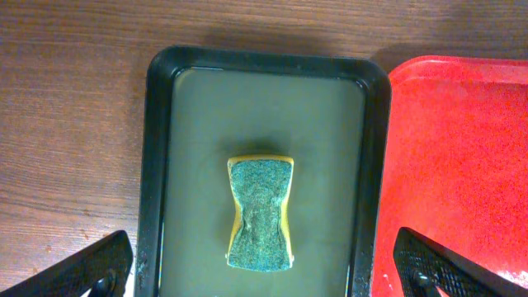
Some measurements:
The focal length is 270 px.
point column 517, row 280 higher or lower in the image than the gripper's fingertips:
lower
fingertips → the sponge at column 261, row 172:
12.4 centimeters
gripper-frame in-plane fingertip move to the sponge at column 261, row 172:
left: 0.2 centimeters, down: 4.1 centimeters
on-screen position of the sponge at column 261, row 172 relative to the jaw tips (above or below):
above
